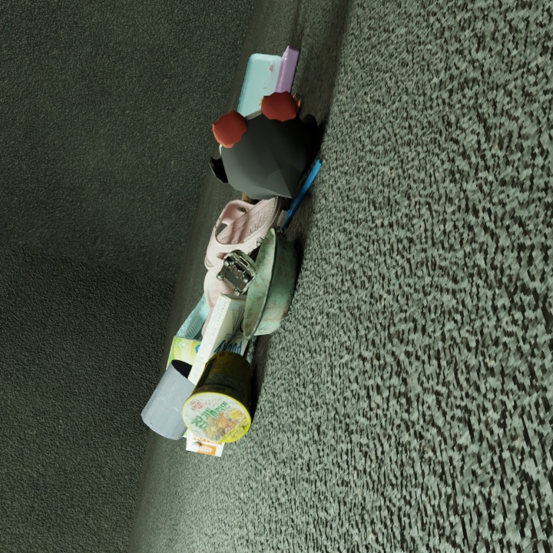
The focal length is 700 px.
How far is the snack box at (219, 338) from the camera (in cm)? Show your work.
Edge pixels: (227, 295), (196, 384)
Actual span across the line of sight ≈ 14.7 cm
Apparent span = √((227 - 196)² + (384 - 295)²) = 94 px
Distance = focal length · actual span / apparent span = 700 · 14.7 / 94 = 109.5 cm
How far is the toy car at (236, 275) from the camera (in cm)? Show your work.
Edge pixels: (253, 259), (234, 292)
Actual span across the line of sight ≈ 5.5 cm
Apparent span = √((253 - 234)² + (292 - 259)²) = 38 px
Distance = focal length · actual span / apparent span = 700 · 5.5 / 38 = 101.3 cm
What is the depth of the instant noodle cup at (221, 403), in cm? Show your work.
Edge pixels: (220, 351), (220, 444)
Actual span across the line of sight ≈ 13.4 cm
Apparent span = 444 - 351 = 93 px
Distance = focal length · actual span / apparent span = 700 · 13.4 / 93 = 100.9 cm
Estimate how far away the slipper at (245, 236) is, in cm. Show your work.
Edge pixels: (266, 199), (207, 270)
Actual span across the line of sight ≈ 15.3 cm
Apparent span = √((266 - 207)² + (270 - 199)²) = 92 px
Distance = focal length · actual span / apparent span = 700 · 15.3 / 92 = 116.4 cm
